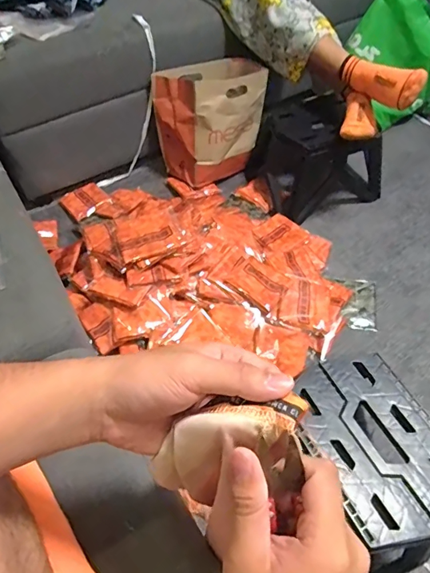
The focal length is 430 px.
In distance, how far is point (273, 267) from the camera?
3.429 feet

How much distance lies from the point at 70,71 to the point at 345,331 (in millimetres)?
939

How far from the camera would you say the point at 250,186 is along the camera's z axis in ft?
4.168

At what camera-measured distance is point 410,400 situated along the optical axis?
68.4cm

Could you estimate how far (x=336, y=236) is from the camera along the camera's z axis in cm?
119.3

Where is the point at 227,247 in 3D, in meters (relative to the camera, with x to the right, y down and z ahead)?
(0.031, -0.093, 1.038)

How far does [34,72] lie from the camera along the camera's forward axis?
1.045 metres

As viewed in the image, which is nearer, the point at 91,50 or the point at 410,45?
the point at 91,50

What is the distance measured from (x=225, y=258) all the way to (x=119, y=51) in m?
0.611

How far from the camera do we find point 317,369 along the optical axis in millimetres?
713

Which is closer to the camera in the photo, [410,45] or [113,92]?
[113,92]

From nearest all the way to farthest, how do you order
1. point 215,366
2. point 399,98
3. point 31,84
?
point 215,366
point 399,98
point 31,84

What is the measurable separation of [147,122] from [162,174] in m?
0.188

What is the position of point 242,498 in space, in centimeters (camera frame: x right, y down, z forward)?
(1.6, 11.9, 24.1)

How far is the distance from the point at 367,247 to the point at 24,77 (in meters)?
0.968

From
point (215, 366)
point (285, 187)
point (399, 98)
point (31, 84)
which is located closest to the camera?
point (215, 366)

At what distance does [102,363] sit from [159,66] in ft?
3.601

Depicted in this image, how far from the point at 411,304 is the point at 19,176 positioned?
3.552 ft

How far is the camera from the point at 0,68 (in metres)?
1.006

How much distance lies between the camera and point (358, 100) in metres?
1.044

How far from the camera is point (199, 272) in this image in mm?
962

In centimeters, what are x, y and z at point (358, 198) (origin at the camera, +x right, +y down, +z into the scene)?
(42.7, -26.3, 128.1)

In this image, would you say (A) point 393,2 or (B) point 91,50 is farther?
(A) point 393,2
